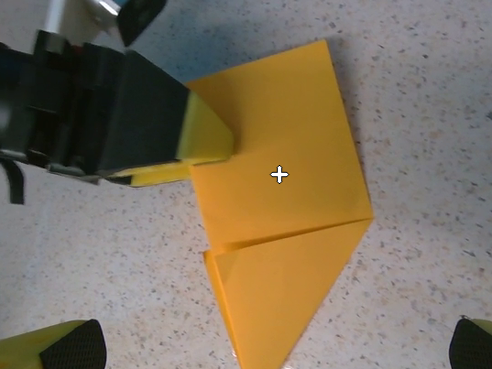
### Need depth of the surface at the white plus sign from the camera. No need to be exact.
21 cm.

